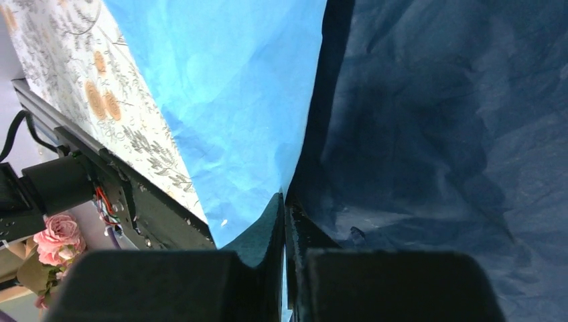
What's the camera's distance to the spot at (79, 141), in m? 0.373 m
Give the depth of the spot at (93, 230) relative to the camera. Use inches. 20.5 in
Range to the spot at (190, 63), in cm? 14.9 cm
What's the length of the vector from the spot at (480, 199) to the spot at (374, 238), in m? 0.049 m
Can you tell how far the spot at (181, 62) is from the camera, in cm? 15.2 cm
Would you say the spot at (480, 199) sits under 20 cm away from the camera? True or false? true
